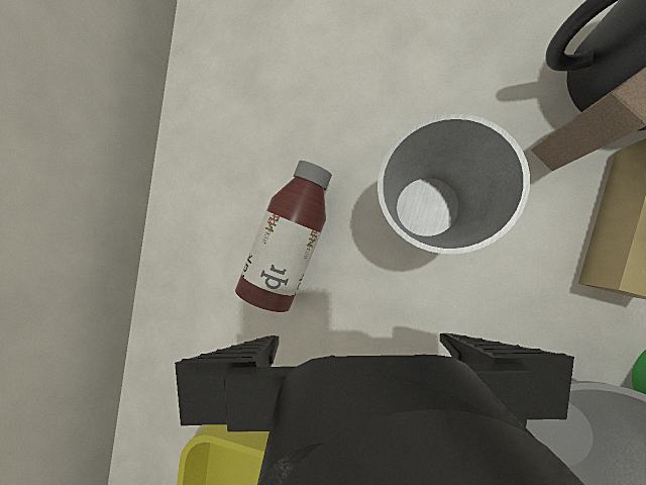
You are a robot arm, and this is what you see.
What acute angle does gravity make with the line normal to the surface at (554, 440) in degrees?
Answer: 0°
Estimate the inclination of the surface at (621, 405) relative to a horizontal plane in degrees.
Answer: 59°
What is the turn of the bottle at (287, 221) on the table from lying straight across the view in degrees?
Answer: 67°
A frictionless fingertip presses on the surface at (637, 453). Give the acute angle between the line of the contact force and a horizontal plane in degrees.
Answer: 35°
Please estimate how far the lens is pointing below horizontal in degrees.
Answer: 77°
